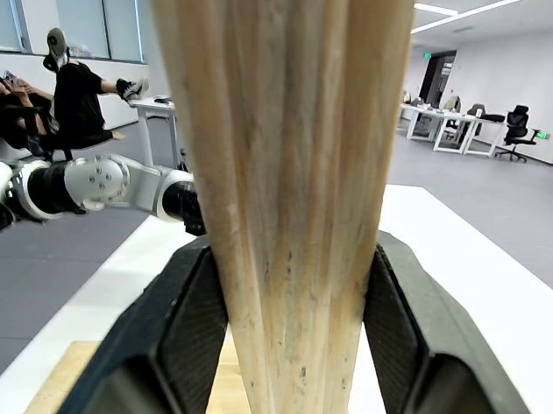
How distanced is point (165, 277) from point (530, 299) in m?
0.556

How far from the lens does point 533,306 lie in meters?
0.381

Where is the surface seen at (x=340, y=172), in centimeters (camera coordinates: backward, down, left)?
(-6.0, -0.8, -1.4)

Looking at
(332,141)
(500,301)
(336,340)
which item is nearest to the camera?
(332,141)

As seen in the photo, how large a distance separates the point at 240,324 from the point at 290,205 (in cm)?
4.2

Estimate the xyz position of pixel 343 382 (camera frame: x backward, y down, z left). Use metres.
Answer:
(-0.091, 0.063, -0.024)

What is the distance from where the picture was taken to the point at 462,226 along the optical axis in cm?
62.1

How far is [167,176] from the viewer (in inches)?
12.71

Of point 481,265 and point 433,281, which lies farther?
point 481,265

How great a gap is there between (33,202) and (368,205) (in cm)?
38.8

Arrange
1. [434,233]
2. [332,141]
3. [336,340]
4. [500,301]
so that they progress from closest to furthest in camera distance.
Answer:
[332,141] < [336,340] < [500,301] < [434,233]

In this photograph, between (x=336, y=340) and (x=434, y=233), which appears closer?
(x=336, y=340)

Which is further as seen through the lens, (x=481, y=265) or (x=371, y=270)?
(x=481, y=265)

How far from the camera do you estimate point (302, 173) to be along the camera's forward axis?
0.061 m

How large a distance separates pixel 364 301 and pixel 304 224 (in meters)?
0.031

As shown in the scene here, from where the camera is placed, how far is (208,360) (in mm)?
69

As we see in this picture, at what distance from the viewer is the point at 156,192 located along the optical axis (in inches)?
12.55

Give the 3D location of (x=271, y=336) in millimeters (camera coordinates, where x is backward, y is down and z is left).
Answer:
(-83, 42, 2)

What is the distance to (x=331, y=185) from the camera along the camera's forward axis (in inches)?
2.40

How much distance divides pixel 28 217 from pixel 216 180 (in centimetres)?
37.7

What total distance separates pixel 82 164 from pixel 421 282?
36.1 centimetres

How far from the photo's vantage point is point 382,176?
0.061 m

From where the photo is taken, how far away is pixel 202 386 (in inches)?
2.56
